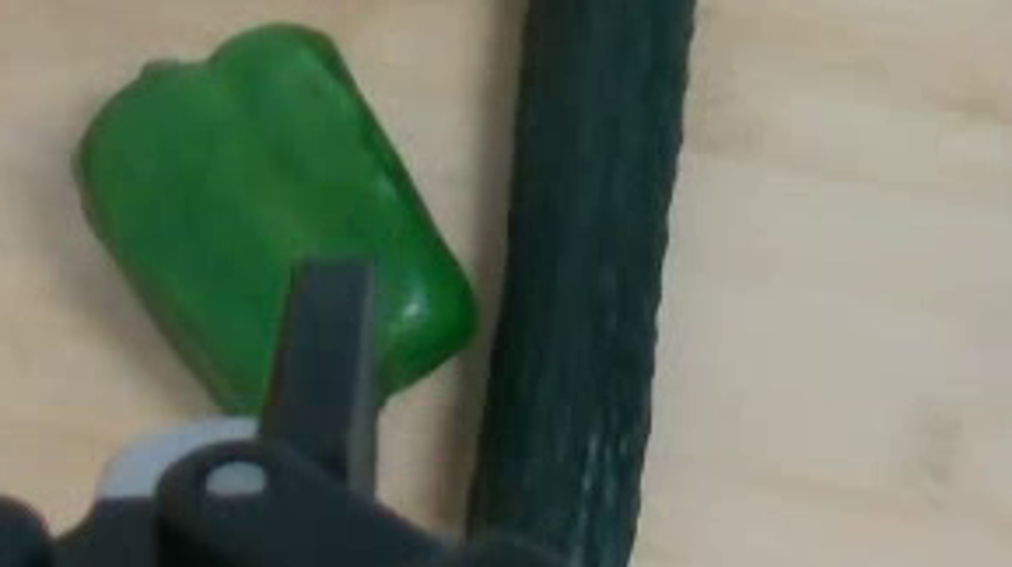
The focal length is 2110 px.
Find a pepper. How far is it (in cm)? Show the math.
Location: (257, 208)
Opposite edges: (146, 302), (398, 158)
Size in the image = √((398 − 146)² + (302 − 158)²) = 290 px
Real size ≈ 5.9 cm
Distance = focal length × real size ÷ size in the image = 2110 × 5.9 ÷ 290 = 42.9 cm
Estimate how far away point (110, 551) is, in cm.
13.7
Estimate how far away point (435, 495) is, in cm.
46.5
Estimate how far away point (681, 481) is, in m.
0.475
